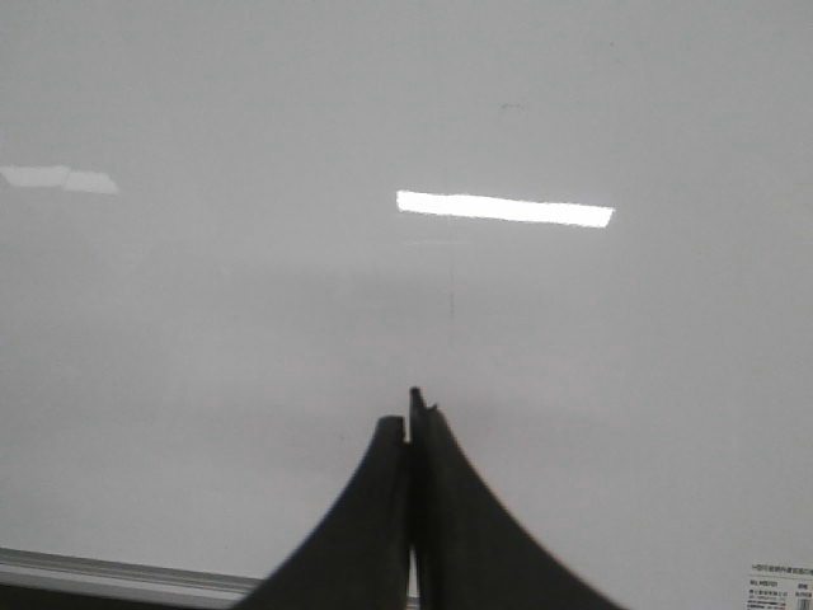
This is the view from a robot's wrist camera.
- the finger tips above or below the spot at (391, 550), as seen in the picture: above
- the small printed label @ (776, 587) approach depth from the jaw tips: 5.0 in
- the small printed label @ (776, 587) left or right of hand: right
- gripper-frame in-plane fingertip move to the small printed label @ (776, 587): right by 6.6 in / down by 6.3 in
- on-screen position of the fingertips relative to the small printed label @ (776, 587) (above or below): above
